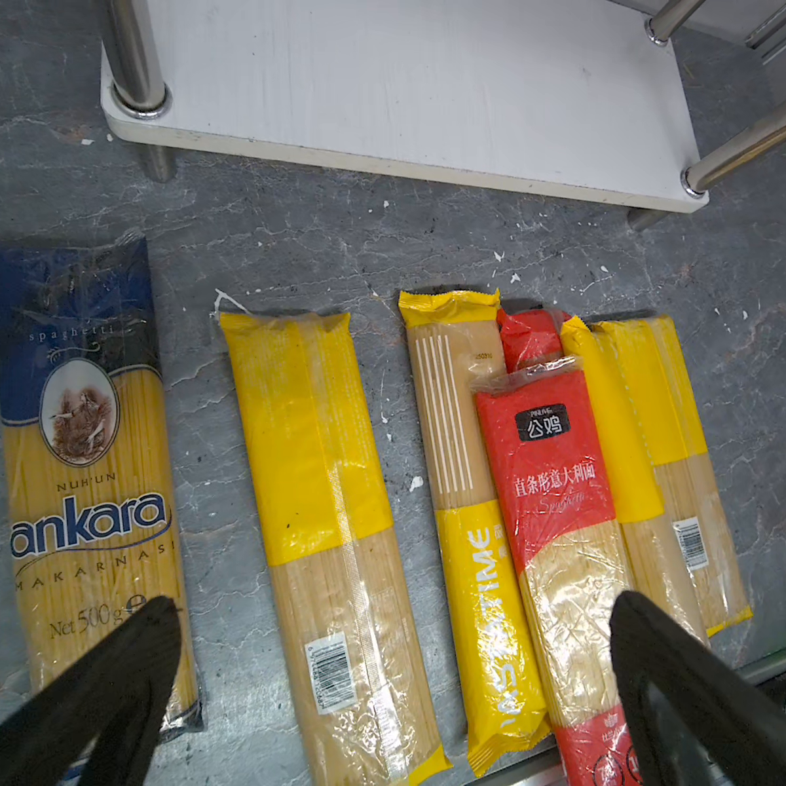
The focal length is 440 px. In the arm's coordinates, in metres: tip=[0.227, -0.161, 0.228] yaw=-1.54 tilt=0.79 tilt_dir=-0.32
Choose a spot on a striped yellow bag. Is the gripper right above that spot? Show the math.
Striped yellow bag: at (452, 331)
Where the gripper would land: (287, 547)
Offset right in the image ≈ 0.115 m
Offset up in the image ≈ 0.144 m
Image right, in the arm's axes = (cos(yaw), sin(yaw)) = (cos(-1.54), sin(-1.54)) = (0.031, -1.000)
Image up, in the arm's axes = (-sin(yaw), cos(yaw)) = (1.000, 0.031)
Move = offset right × image right + offset up × image up = 0.115 × (0.031, -1.000) + 0.144 × (1.000, 0.031) = (0.148, -0.111) m
Goal = tip + move = (0.227, -0.161) + (0.148, -0.111) = (0.375, -0.272) m
Distance to move = √(0.148² + (-0.111)²) = 0.185 m
Lined up (within 0.02 m)? 0.185 ≥ 0.02, so no
